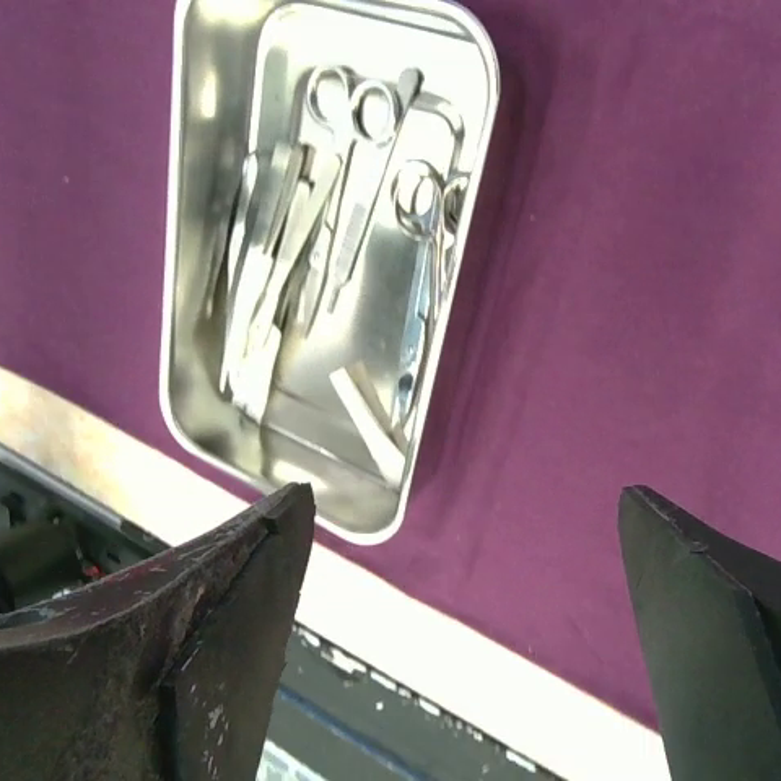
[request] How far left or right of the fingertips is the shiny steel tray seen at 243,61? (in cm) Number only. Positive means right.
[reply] -11
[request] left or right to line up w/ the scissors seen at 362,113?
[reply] left
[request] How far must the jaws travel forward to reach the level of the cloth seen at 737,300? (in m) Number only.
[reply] 0.11
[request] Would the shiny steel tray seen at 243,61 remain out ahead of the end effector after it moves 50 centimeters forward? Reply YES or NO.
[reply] NO
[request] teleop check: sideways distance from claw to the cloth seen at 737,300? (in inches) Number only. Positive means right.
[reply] +4
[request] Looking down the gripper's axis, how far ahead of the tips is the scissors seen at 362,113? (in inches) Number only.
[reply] 8
